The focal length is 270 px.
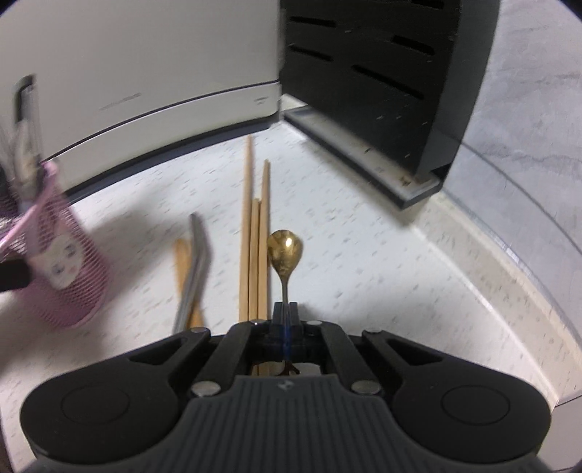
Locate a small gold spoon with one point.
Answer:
(286, 249)

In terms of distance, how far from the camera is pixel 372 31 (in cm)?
12.5

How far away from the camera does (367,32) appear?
5.06 inches

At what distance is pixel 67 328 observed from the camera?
15.5cm

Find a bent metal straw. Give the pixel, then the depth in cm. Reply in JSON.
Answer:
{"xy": [195, 266], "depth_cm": 19.8}

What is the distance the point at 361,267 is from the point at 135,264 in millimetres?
179

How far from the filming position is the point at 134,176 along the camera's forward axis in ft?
0.889

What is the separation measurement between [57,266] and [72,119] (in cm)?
17.8

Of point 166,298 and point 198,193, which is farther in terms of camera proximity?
point 198,193

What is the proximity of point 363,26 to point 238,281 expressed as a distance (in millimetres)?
196

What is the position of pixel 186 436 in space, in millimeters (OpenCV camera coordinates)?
(-19, 37, 41)

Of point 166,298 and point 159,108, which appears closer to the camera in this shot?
point 166,298

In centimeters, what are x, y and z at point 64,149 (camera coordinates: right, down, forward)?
(-23.5, -10.1, 20.3)

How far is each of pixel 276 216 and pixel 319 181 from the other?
0.215 feet

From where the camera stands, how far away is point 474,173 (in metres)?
0.163

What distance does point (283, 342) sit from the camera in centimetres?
9.4

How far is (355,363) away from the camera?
0.067 metres

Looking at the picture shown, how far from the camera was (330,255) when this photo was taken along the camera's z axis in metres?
0.208

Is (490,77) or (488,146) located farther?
(488,146)
